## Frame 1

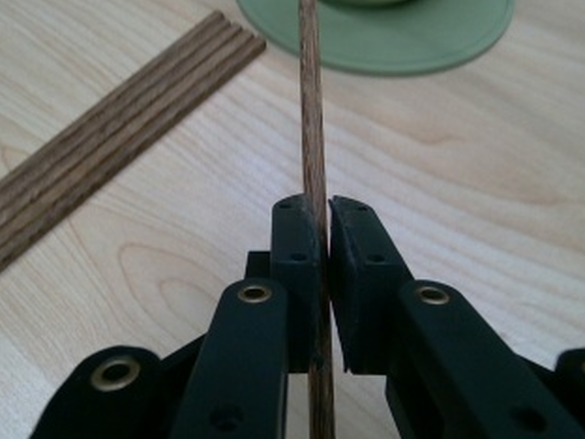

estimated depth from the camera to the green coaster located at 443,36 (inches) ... 8
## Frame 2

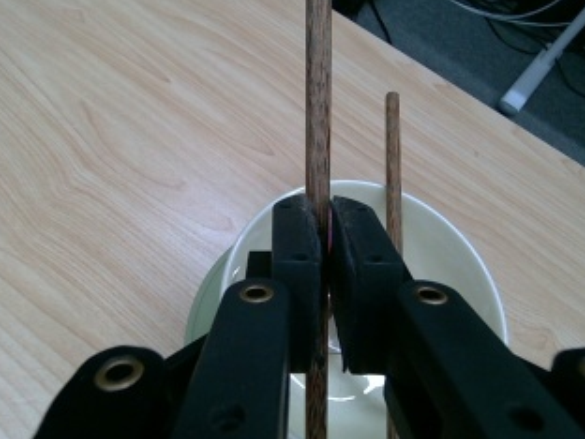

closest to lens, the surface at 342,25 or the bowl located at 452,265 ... bowl located at 452,265
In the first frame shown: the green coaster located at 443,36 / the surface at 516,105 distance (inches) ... 2
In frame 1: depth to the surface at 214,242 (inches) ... 6
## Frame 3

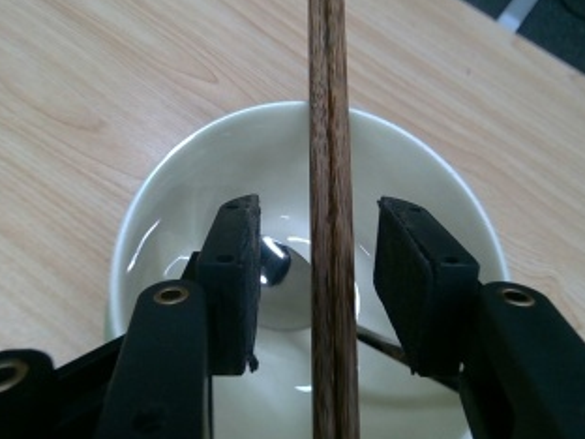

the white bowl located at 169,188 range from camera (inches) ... 5
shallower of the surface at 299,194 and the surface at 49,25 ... surface at 299,194
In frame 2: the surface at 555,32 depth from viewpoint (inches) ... 60
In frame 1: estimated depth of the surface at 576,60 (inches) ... 8
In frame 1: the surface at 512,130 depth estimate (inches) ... 7
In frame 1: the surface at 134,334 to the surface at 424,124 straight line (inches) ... 6
